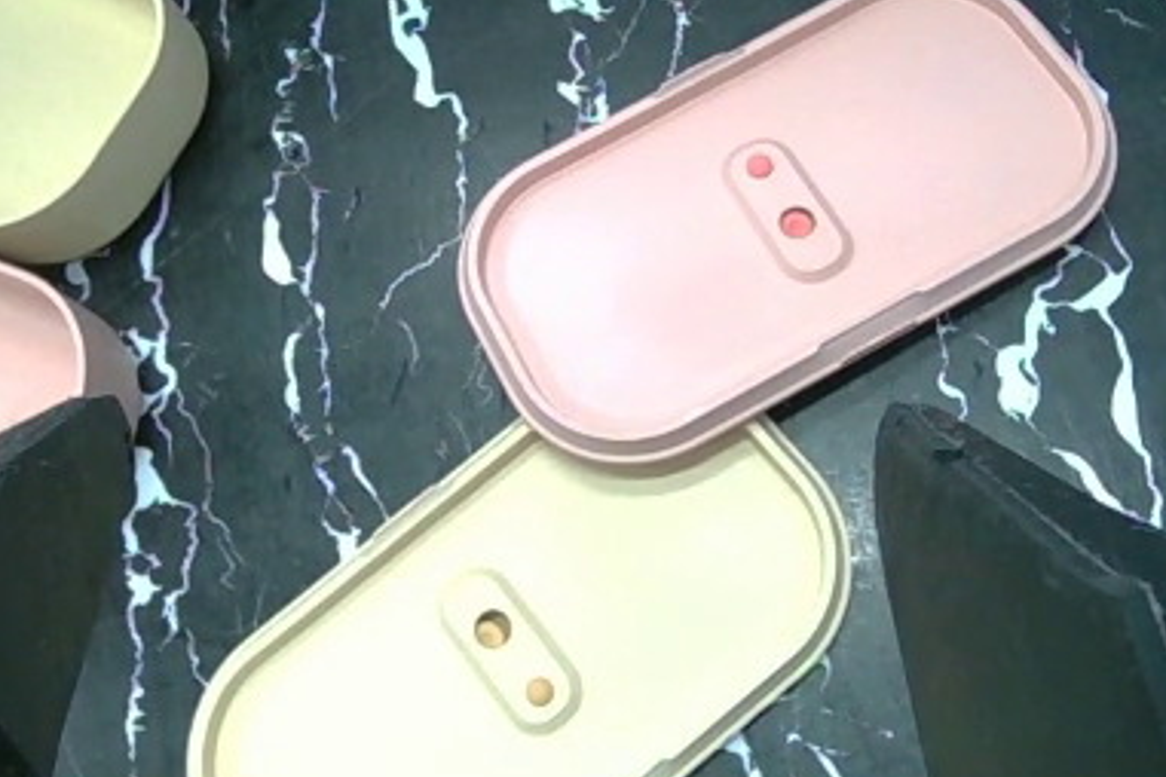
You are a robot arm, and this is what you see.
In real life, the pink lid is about 18.7cm long.
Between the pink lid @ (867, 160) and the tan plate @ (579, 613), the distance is 15.2cm.
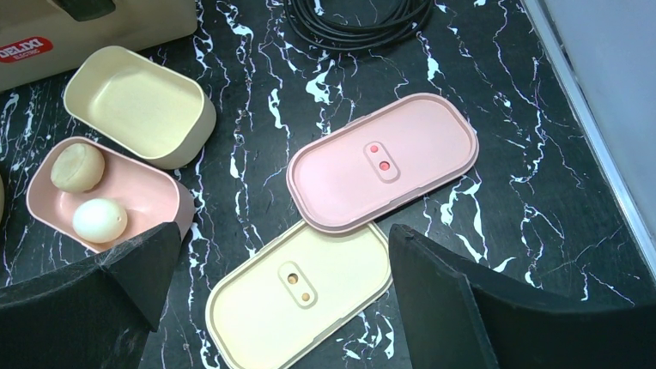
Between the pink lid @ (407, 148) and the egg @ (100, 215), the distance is 31.7cm.
